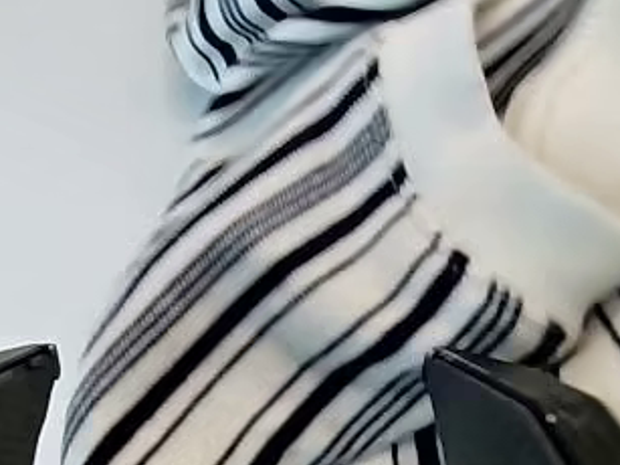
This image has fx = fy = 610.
Question: Could you estimate how far the spot at pixel (93, 360) is from the camera? Report lengths in cm. Roughly is fine.
Answer: In this image, the depth of the spot at pixel (93, 360) is roughly 13 cm.

Question: Could you estimate how far the spot at pixel (269, 425) is from the camera? Report lengths in cm. Roughly is fine.
Answer: In this image, the depth of the spot at pixel (269, 425) is roughly 11 cm.

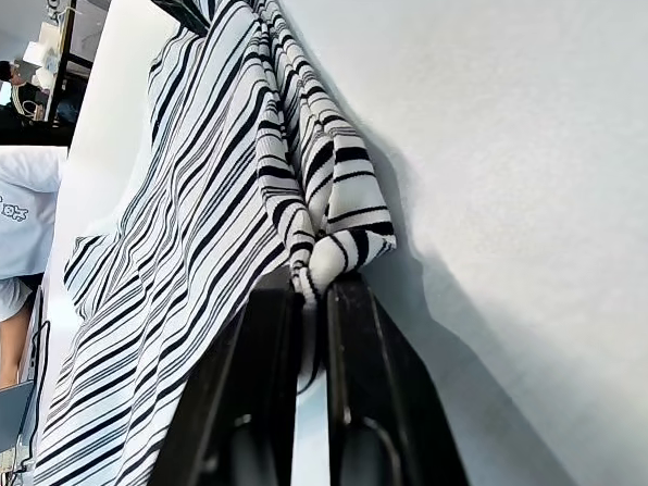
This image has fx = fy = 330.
Question: Could you estimate how far the spot at pixel (249, 276) is from the camera? Report lengths in cm. Roughly is fine.
Answer: In this image, the depth of the spot at pixel (249, 276) is roughly 13 cm.

Question: Could you estimate how far the spot at pixel (347, 54) is from the camera? Report lengths in cm. Roughly is fine.
Answer: In this image, the depth of the spot at pixel (347, 54) is roughly 13 cm.

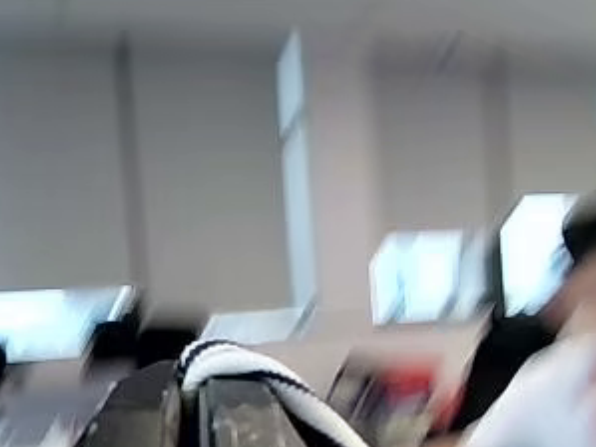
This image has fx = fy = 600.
Question: Could you estimate how far the spot at pixel (515, 420) is from the camera? Report lengths in cm. Roughly is fine.
Answer: In this image, the depth of the spot at pixel (515, 420) is roughly 129 cm.

Question: Could you estimate how far the spot at pixel (198, 396) is from the camera? Report lengths in cm. Roughly is fine.
Answer: In this image, the depth of the spot at pixel (198, 396) is roughly 8 cm.

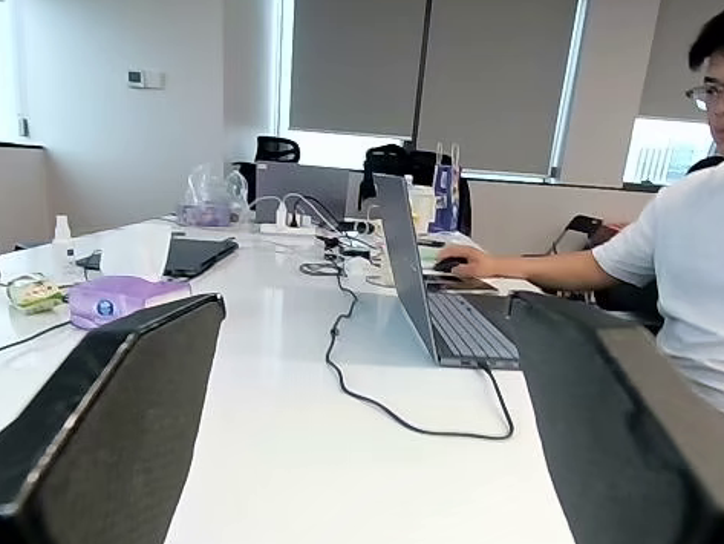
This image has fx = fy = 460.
Question: Could you estimate how far the spot at pixel (573, 282) is from the camera? Report lengths in cm. Roughly is fine.
Answer: In this image, the depth of the spot at pixel (573, 282) is roughly 116 cm.

Question: Could you estimate how far the spot at pixel (456, 500) is from the camera? Report lengths in cm. Roughly is fine.
Answer: In this image, the depth of the spot at pixel (456, 500) is roughly 37 cm.

